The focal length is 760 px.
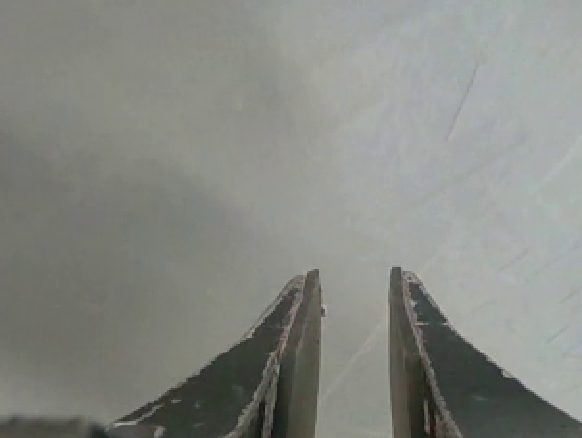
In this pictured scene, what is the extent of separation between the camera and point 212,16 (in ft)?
0.605

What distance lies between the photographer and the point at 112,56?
18.4 centimetres

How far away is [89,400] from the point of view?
0.686ft

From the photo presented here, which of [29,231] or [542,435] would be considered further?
[29,231]

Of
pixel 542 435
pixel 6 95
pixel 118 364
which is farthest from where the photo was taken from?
pixel 118 364

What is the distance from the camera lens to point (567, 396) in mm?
246

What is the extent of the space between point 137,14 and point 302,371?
0.378ft

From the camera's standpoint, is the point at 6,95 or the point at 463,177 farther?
the point at 463,177

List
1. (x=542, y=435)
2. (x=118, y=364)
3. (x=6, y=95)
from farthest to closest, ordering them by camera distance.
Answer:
(x=118, y=364), (x=6, y=95), (x=542, y=435)

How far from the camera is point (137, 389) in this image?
0.692ft

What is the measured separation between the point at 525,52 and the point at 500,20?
12 mm

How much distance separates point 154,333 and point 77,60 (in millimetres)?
74

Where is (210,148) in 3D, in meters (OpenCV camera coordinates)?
(-0.020, -0.018, 0.195)

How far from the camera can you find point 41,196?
7.52 inches

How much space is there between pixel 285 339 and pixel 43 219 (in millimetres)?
104

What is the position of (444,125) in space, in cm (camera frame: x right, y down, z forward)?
(4.3, -2.6, 20.6)

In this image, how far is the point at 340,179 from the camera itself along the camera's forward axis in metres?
0.205

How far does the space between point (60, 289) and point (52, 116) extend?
0.044 meters

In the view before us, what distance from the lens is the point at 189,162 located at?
0.195m

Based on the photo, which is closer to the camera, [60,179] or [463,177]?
[60,179]

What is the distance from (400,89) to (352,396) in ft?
0.305

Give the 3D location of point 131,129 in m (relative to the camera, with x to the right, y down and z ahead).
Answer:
(-0.039, -0.022, 0.190)

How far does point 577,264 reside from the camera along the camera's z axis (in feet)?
0.754
